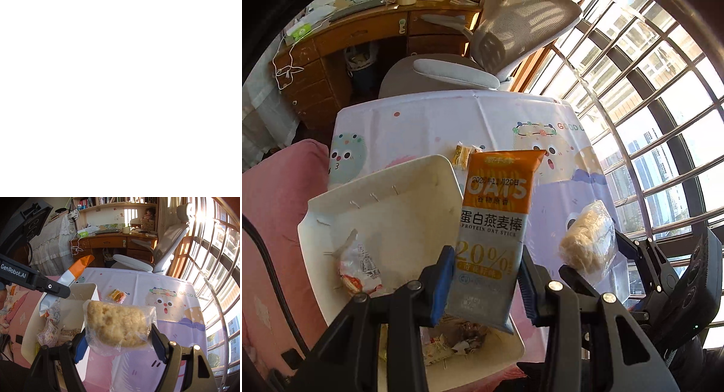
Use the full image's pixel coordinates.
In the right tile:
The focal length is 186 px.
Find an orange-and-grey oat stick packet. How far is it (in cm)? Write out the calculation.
Position in the image: (493, 223)
Edge pixels: (459, 227), (523, 240)
Size in the image = √((523 - 459)² + (240 - 227)²) = 65 px
Actual size ≈ 3.9 cm
Distance from the camera = focal length × actual size / size in the image = 186 × 3.9 / 65 = 11.2 cm
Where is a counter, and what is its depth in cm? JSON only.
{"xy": [428, 127], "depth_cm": 34.4}
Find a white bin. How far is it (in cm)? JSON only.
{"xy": [379, 193], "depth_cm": 26.1}
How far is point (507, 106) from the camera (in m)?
0.413
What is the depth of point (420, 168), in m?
0.249
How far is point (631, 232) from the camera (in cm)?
46.0
